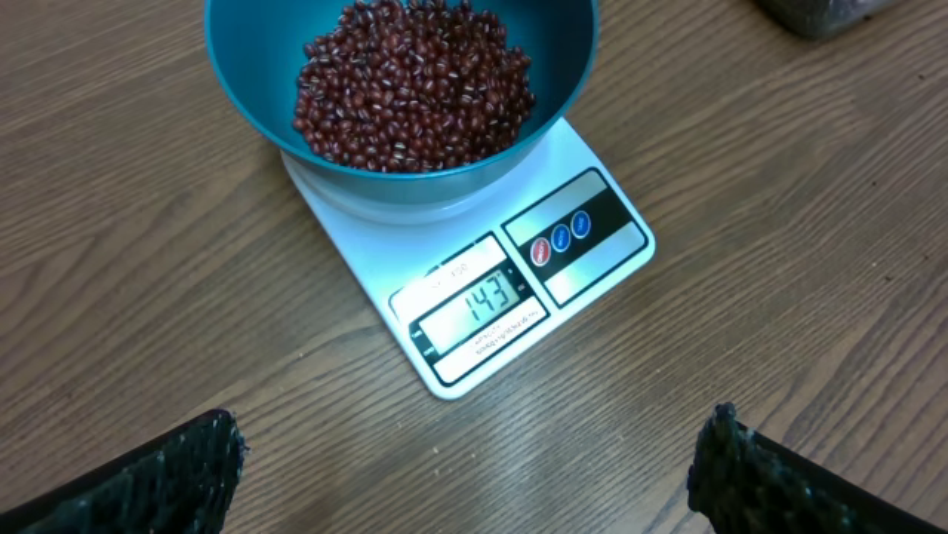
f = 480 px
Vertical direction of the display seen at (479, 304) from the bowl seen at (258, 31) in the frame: down
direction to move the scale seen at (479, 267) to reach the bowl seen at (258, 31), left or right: left
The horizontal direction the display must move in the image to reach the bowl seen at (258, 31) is left.
